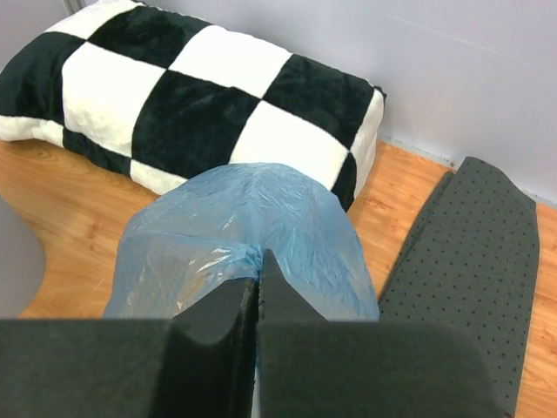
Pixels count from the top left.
Tell me the distance from the viewpoint to the point at [77, 288]. Measure in metres. No need to be exact. Reply in plain English.

It's 0.58 m away.

Say the depth of the point at [33, 80]. Measure in metres. No need to be exact. Reply in plain English.

It's about 0.58 m away.

Say the depth of the point at [494, 259]. Measure in metres. No need to be exact. Reply in plain English.

0.62 m.

If I'm looking through this camera, how far away is the point at [124, 87], in metres? No need to be exact. Reply in plain English.

The depth is 0.54 m.

How far does the point at [358, 202] lie from the point of view of this shot, in metres? No need to be exact. Reply in plain English.

That's 0.70 m.

What's the distance to the point at [228, 74] from the camera position, in metres? No need to be exact. Reply in plain English.

It's 0.55 m away.

please estimate depth for the point at [360, 96]
Measure in metres. No need to be exact. Reply in plain English.

It's 0.60 m away.

